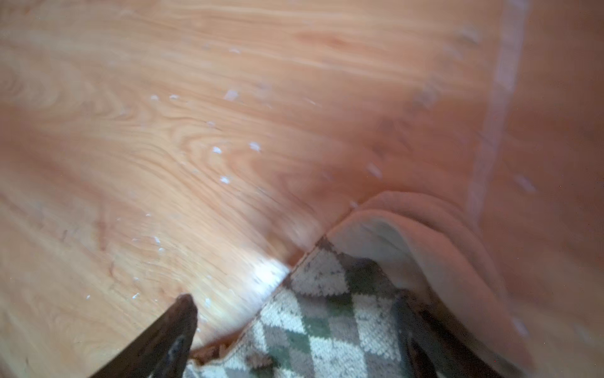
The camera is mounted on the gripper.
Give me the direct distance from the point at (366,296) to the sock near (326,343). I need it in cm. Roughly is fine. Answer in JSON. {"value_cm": 3}
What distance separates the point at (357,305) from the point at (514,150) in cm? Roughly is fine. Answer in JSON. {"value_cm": 9}
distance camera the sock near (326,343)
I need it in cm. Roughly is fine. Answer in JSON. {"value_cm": 11}
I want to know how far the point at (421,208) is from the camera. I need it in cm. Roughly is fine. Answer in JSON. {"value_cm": 9}
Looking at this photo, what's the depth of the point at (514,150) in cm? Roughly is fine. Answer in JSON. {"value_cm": 8}
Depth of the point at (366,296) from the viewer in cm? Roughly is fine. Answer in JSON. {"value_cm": 10}
